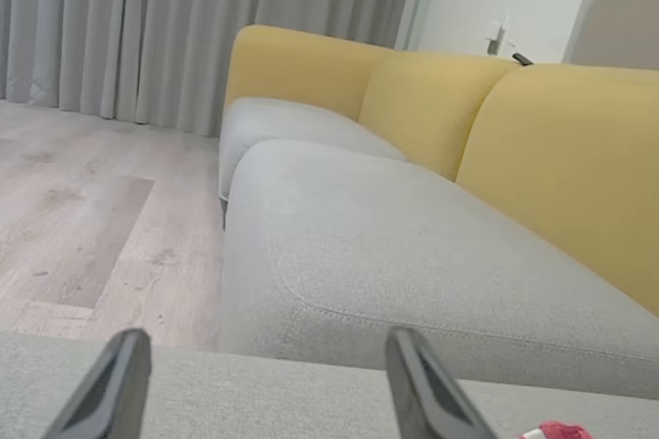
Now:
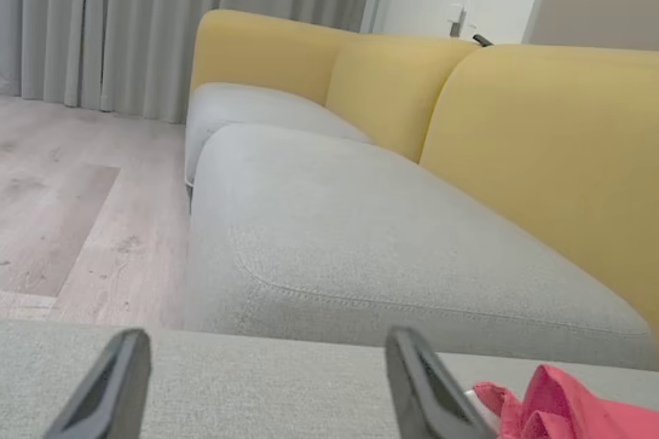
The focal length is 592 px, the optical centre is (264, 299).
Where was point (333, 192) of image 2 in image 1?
[372, 213]
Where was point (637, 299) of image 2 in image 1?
out of view
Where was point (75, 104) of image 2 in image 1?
[111, 116]
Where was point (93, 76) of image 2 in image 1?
[129, 89]
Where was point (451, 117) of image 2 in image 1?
[489, 137]
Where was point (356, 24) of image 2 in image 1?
[391, 41]
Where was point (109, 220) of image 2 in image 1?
[143, 233]
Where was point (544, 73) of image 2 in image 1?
[588, 94]
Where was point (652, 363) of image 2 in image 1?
out of view
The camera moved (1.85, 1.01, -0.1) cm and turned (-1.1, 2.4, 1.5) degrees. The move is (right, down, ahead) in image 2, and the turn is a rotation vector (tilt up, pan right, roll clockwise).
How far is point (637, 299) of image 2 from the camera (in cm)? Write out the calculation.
Match in image 1: out of view, so can't triangulate
Depth ≈ 81.6 cm
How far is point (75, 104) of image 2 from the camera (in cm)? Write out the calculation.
Match in image 1: (111, 116)
Lens distortion: small
Corrected for the turn = (111, 116) rotated by (1.1, -2.4, -1.5) degrees = (78, 106)
Parallax in x = 78 - 75 = 3 px, too small to triangulate
Depth ≈ 344.9 cm
